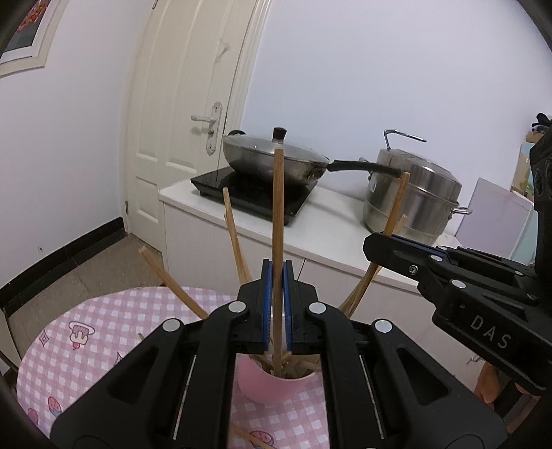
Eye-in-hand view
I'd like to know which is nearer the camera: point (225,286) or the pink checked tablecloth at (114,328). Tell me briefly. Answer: the pink checked tablecloth at (114,328)
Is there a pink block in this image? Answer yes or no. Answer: no
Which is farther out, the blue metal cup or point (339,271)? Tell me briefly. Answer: This photo doesn't show any blue metal cup.
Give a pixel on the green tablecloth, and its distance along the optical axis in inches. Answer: No green tablecloth in view, so I can't say.
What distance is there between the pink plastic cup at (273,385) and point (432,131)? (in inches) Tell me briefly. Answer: Close to 35.6 inches.
